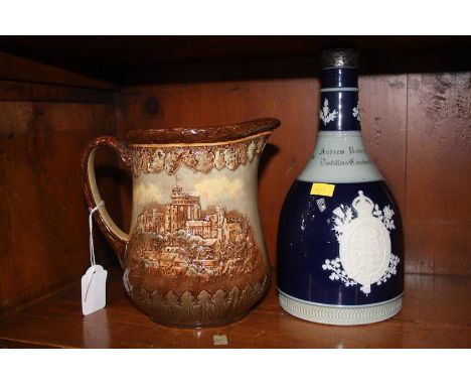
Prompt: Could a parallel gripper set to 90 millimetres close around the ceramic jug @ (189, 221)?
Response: No.

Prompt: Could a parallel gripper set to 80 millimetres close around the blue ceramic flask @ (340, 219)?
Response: No.

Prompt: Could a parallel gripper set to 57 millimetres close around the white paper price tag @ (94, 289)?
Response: Yes.

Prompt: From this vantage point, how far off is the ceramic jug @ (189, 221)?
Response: 670 millimetres.

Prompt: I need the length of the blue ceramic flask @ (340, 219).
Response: 254 millimetres.

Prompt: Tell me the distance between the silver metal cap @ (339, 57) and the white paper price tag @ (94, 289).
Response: 330 millimetres.

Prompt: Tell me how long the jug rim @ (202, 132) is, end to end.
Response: 137 millimetres.

